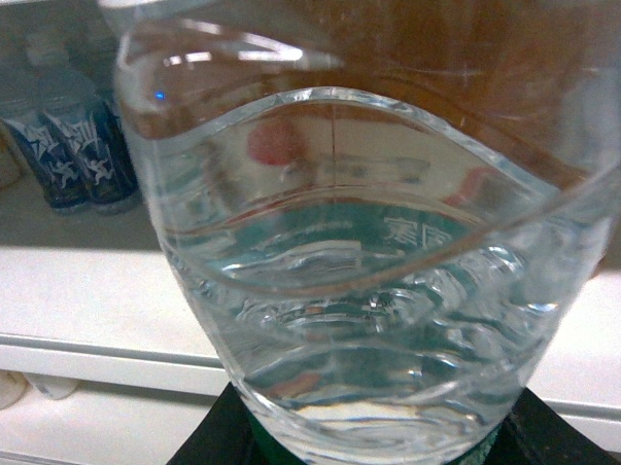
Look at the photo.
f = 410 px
[request] Determine the distance from the spot at pixel (34,343) to the spot at pixel (609,300).
A: 38 cm B: 54 cm C: 19 cm D: 27 cm
[reply] B
[request] How far does the spot at pixel (20,410) sit from the spot at pixel (576,393)?
A: 598 cm B: 157 cm C: 307 cm D: 81 cm
[reply] D
[request] i need the depth for the spot at pixel (34,343)
A: 75 cm B: 40 cm
[reply] B
[request] When you look at this picture and think about how far things are from the camera, which would you say is nearer, the spot at pixel (585,428) or the spot at pixel (609,300)?
A: the spot at pixel (585,428) B: the spot at pixel (609,300)
[reply] A
[request] The spot at pixel (585,428) to the spot at pixel (19,267), how far?
A: 11 cm B: 35 cm C: 20 cm D: 61 cm
[reply] D
[request] The spot at pixel (20,410) is less than 30 cm from camera, true?
A: Yes B: No
[reply] B
